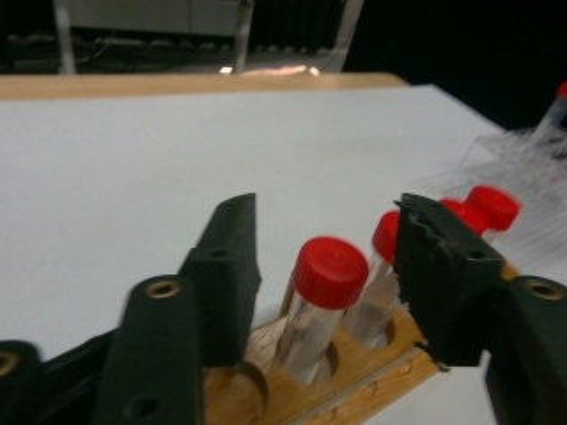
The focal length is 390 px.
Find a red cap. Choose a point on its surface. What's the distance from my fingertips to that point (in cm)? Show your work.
Where the fingertips would meet: pixel (327, 235), depth ≈ 11.2 cm
Red cap: pixel (495, 202), depth ≈ 15.9 cm
Forward = object depth - fingertip depth = 15.9 - 11.2 = 4.7 cm
Right of the fingertips ≈ 7.4 cm
Down from the fingertips ≈ -1.1 cm
Total distance = sqrt(forward^2 + right^2 + down^2) = sqrt(4.7^2 + 7.4^2 + (-1.1)^2) = 8.8 cm
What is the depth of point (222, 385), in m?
0.123
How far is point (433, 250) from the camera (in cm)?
7.7
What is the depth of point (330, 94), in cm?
55.8
